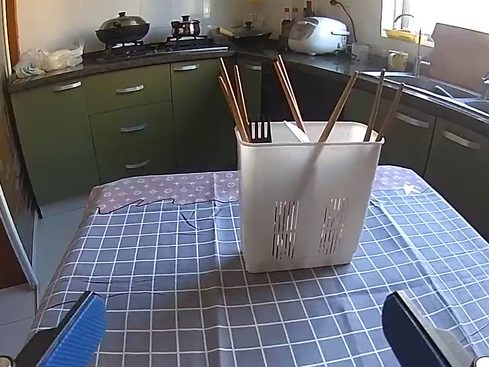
Prompt: Of the worktop and the white holder, which has the smaller depth?
Response: worktop

Prompt: check: width of the white holder < 30 centimetres? True or false?
Response: True

Prompt: Looking at this photo, what's the depth of the checked table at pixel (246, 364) in centimetres? Digits only.
Response: 27.7

